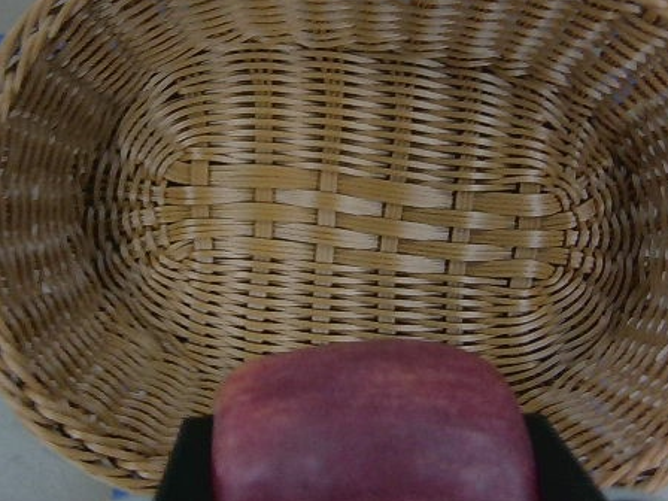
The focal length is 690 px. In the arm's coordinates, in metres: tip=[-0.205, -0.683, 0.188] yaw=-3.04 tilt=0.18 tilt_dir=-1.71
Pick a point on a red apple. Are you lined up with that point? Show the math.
Red apple: pixel (372, 468)
Where the gripper would land: (362, 449)
Gap right in the image ≈ -0.001 m
Gap up in the image ≈ 0.004 m
Image right, in the arm's axes = (cos(yaw), sin(yaw)) = (cos(-3.04), sin(-3.04)) = (-0.995, -0.101)
Image up, in the arm's axes = (-sin(yaw), cos(yaw)) = (0.101, -0.995)
Move = gap right · image right + gap up · image up = -0.001 · (-0.995, -0.101) + 0.004 · (0.101, -0.995) = (0.001, -0.004) m
Target = tip + move = (-0.205, -0.683) + (0.001, -0.004) = (-0.204, -0.687) m
Distance to move = √(0.001² + (-0.004)²) = 0.004 m
Lined up (within 0.02 m)? 0.004 < 0.02, so yes
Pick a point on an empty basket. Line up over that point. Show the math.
Empty basket: pixel (369, 202)
Where the gripper would land: (362, 449)
Gap right in the image ≈ 0.024 m
Gap up in the image ≈ 0.068 m
Image right, in the arm's axes = (cos(yaw), sin(yaw)) = (cos(-3.04), sin(-3.04)) = (-0.995, -0.101)
Image up, in the arm's axes = (-sin(yaw), cos(yaw)) = (0.101, -0.995)
Move = gap right · image right + gap up · image up = 0.024 · (-0.995, -0.101) + 0.068 · (0.101, -0.995) = (-0.017, -0.070) m
Target = tip + move = (-0.205, -0.683) + (-0.017, -0.070) = (-0.222, -0.753) m
Distance to move = √((-0.017)² + (-0.070)²) = 0.072 m
Lined up before the move (within 0.02 m)? 0.072 ≥ 0.02, so no
